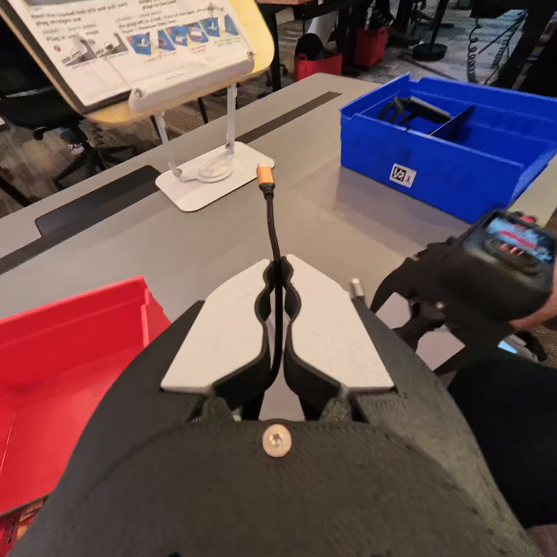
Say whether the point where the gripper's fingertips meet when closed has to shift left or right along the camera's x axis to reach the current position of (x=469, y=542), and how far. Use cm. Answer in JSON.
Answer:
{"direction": "right", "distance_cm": 3.0}

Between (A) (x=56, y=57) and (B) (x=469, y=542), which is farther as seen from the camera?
(A) (x=56, y=57)

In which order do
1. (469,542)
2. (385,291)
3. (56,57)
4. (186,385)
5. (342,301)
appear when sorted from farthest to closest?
(56,57) → (385,291) → (342,301) → (186,385) → (469,542)

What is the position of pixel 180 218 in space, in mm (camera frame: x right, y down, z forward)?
(-181, -111, 433)

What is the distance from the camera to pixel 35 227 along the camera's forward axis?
45.1 cm

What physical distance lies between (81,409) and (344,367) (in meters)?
0.322

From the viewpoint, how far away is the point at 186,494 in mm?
42

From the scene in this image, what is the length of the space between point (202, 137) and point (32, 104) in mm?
1563

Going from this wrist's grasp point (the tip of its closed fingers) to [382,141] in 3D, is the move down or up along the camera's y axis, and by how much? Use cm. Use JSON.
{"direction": "up", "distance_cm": 21.4}

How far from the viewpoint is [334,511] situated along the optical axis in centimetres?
4.0

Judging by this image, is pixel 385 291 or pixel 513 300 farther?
pixel 385 291

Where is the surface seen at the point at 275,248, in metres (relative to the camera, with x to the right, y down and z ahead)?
(-0.002, -0.018, 0.140)

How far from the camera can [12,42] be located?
1301 mm

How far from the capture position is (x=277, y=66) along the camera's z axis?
218.4cm

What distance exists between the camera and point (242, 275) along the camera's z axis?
108mm

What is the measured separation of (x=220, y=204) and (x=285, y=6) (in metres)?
2.400

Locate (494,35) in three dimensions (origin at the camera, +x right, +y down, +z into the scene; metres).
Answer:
(2.845, -3.209, 3.082)

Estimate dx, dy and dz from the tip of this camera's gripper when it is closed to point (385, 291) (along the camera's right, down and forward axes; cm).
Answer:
(10.0, 2.3, 7.6)

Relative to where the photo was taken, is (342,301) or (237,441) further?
(342,301)

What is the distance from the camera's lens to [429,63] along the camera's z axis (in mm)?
2737

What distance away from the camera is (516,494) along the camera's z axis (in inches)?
8.98

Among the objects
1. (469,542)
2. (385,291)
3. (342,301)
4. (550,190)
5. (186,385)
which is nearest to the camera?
(469,542)

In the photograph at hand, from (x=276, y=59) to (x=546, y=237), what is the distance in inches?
110.83

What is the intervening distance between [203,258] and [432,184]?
1.245ft

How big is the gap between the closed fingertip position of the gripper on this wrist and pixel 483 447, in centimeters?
31.8

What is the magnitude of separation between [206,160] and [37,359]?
0.461m

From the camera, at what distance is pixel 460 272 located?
11.6 centimetres
